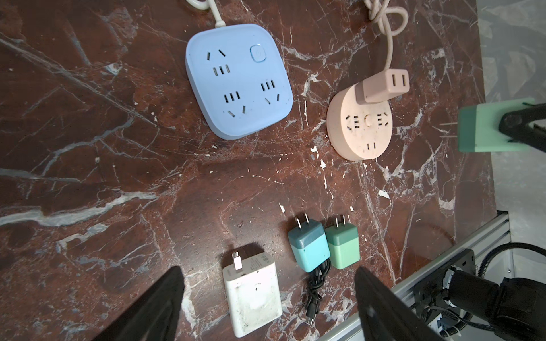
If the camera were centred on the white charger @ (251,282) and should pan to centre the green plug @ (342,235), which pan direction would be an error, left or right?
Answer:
left
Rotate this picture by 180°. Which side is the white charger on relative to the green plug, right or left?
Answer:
right
